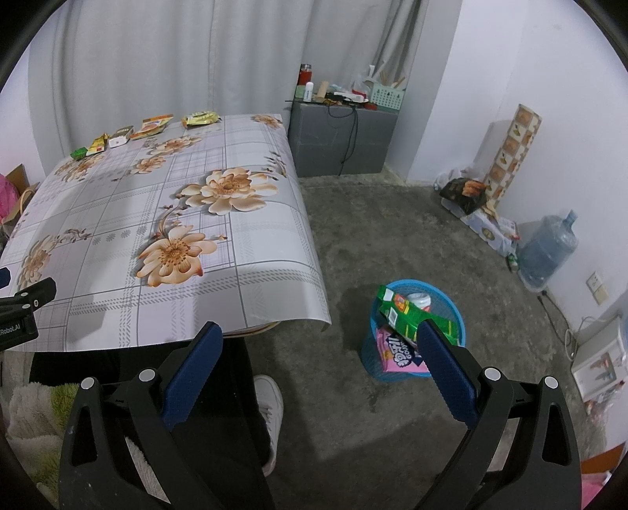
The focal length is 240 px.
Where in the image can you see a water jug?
(548,251)

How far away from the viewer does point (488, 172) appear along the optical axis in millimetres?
1107

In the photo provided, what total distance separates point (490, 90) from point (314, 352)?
5.404 ft

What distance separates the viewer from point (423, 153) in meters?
1.195

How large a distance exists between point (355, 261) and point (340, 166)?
0.608 meters

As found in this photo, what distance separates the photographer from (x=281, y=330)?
0.652 metres

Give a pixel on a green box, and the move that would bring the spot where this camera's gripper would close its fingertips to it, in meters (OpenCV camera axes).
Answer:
(408,314), offset (0.177, 0.079, 0.329)

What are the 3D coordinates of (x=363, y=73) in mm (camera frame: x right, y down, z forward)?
(241, -1051, 1059)

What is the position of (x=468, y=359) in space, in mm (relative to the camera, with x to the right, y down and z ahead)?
(56, 39, 73)

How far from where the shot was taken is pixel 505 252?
1.030 meters

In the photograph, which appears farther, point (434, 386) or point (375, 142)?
point (375, 142)

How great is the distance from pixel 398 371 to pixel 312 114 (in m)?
1.030

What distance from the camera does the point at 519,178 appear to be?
3.354 ft

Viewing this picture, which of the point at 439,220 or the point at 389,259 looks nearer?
the point at 389,259

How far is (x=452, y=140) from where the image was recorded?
115.9 centimetres

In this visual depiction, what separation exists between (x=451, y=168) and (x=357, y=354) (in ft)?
4.408

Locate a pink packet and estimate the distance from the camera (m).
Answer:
(398, 351), 0.402 m

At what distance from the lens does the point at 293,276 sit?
0.695 ft

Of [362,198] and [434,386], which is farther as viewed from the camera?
[362,198]

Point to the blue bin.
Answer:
(416, 363)

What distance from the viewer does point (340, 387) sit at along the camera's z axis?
1.849 feet

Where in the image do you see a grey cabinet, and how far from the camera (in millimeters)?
(342, 137), 1079 millimeters
